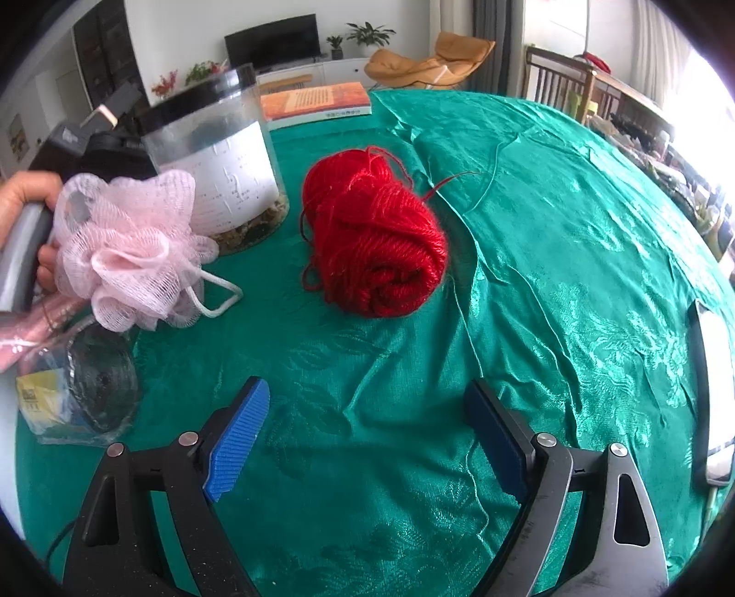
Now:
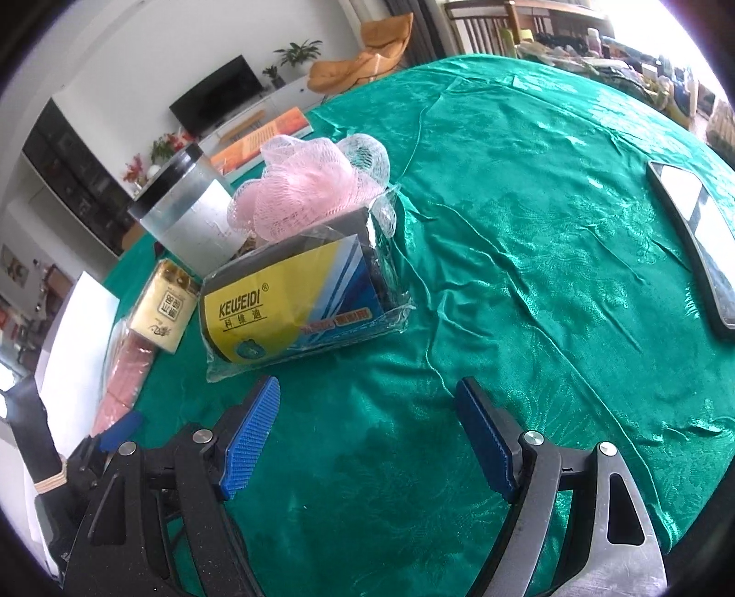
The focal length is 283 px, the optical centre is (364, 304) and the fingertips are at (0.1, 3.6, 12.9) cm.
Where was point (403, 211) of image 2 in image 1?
[475, 260]
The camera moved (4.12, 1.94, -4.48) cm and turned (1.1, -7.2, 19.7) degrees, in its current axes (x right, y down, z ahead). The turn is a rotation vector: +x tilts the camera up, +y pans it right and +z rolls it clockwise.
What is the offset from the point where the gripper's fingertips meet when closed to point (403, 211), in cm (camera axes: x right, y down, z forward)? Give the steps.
Match in image 1: (475, 260)
Lens distortion: small
Without the rotation = (475, 260) rotated by (-1.1, 7.2, -19.7) degrees = (495, 220)
Shift in x = 495 − 403 = 92 px
Pixels from centre = 495 − 364 = 131 px
Depth = (focal length × move right − pixels from centre × move ahead) ÷ shift = (283 × 4.12 − 131 × (-4.48)) ÷ 92 = (1165.96 − (-586.88)) ÷ 92 = 1752.84 ÷ 92 = 19.1 cm
Right of the camera ≈ 2.8 cm
Down from the camera ≈ -6.6 cm
From the fingertips = (right, down, depth) − fingertips = (2.8, -6.6, 19.1) − (0.1, 3.6, 12.9) = (2.7, -10.2, 6.2) cm
If I closed now, would that point be between the fingertips? no
